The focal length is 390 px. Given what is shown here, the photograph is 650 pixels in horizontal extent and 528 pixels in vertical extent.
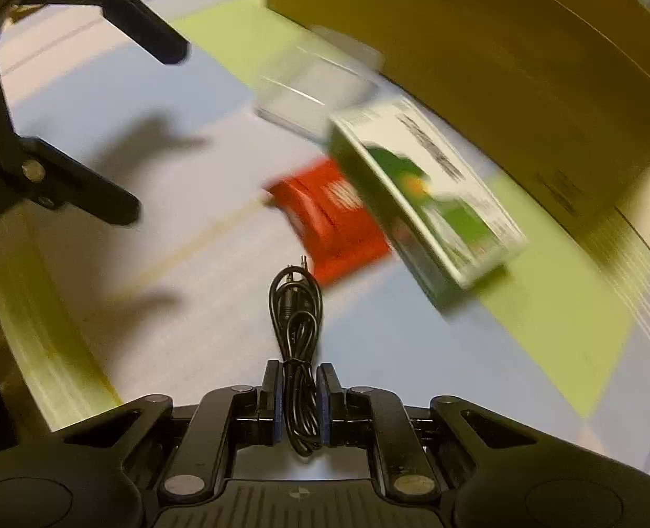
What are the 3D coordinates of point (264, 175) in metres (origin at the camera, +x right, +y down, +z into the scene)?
(-0.034, -0.051, 0.220)

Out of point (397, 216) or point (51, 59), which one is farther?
point (51, 59)

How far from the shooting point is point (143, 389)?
0.532 feet

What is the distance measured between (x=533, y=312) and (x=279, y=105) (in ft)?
0.68

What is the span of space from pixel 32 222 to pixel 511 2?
30.3 cm

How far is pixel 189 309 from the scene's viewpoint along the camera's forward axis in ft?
0.59

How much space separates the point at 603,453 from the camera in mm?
172

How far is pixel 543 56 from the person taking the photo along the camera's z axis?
0.17 m

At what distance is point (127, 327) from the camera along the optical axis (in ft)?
0.57

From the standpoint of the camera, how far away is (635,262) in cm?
23.5

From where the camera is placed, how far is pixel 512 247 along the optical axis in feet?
0.61

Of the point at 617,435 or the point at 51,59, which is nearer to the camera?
the point at 617,435

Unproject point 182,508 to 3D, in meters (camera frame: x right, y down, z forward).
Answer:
(-0.021, 0.037, 0.048)

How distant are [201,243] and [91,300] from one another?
0.07 metres

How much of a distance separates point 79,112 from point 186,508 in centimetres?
28.1

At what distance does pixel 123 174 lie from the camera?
0.21 metres

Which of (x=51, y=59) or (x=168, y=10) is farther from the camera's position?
(x=168, y=10)

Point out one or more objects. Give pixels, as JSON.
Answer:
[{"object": "coiled cable", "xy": [297, 314]}]
